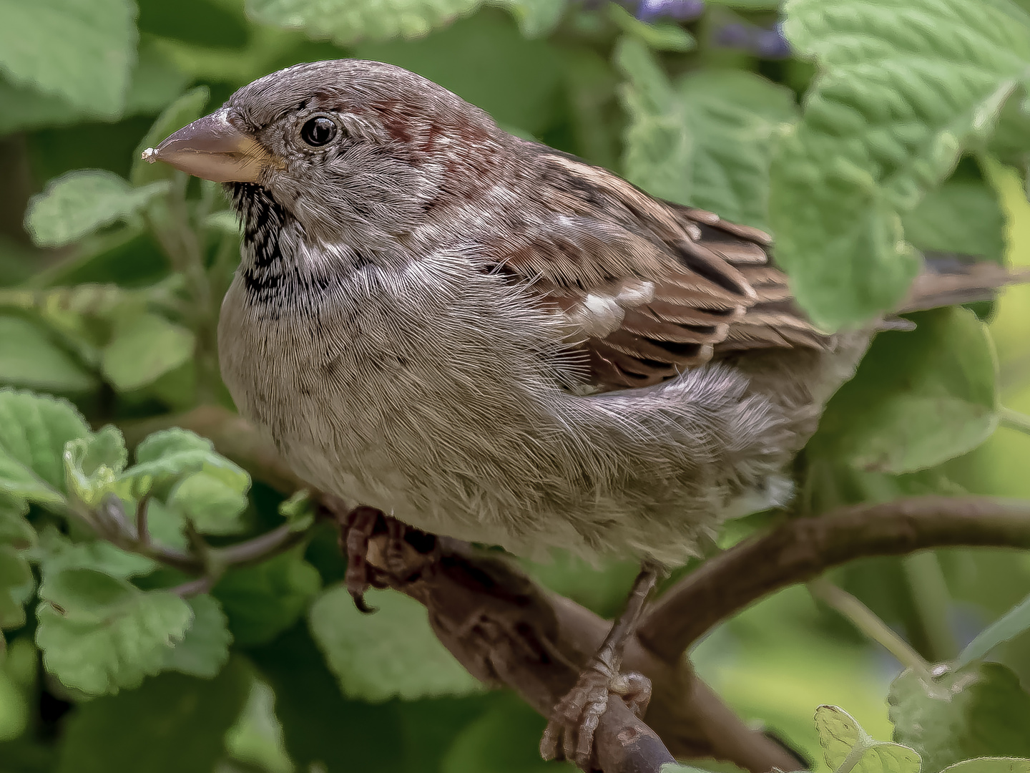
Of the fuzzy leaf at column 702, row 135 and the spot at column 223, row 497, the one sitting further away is the fuzzy leaf at column 702, row 135.
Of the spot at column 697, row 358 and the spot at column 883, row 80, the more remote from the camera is the spot at column 697, row 358.
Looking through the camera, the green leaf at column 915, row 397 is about 165 millimetres away.
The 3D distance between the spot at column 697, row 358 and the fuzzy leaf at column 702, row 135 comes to 29 millimetres.
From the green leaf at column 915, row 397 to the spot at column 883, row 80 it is 51 millimetres.
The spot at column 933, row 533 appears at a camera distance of 154 millimetres.
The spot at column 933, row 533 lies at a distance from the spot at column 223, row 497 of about 70 millimetres.
